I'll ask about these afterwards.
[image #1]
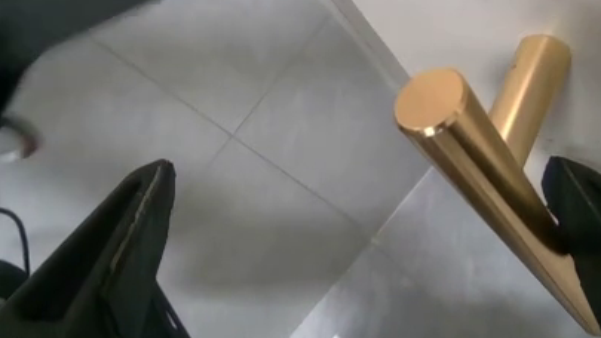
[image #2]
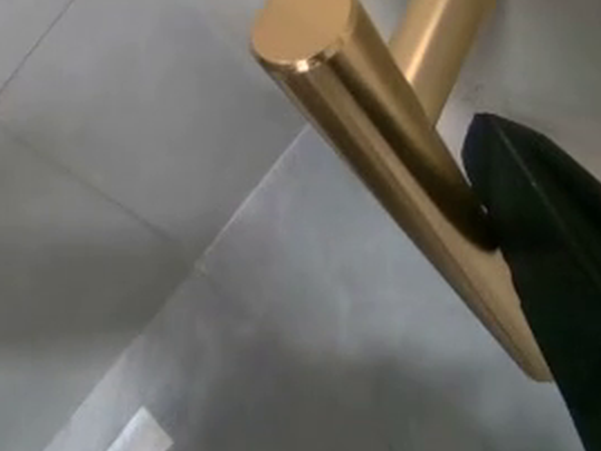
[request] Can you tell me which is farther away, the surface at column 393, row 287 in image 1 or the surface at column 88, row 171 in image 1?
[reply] the surface at column 393, row 287 in image 1
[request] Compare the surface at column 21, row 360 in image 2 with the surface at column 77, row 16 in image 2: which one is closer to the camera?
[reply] the surface at column 77, row 16 in image 2
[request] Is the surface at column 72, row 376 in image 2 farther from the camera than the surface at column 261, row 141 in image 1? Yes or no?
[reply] yes
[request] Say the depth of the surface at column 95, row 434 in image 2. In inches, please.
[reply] 35.5 inches
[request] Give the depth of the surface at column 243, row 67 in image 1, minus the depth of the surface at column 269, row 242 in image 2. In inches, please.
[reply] -11.1 inches
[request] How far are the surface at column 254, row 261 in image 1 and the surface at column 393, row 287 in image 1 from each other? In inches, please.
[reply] 9.6 inches
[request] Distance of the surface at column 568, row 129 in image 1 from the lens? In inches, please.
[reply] 15.2 inches
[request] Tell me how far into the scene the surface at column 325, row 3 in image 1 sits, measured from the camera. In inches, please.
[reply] 22.8 inches
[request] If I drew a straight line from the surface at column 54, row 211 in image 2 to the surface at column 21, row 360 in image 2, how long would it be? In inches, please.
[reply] 8.5 inches
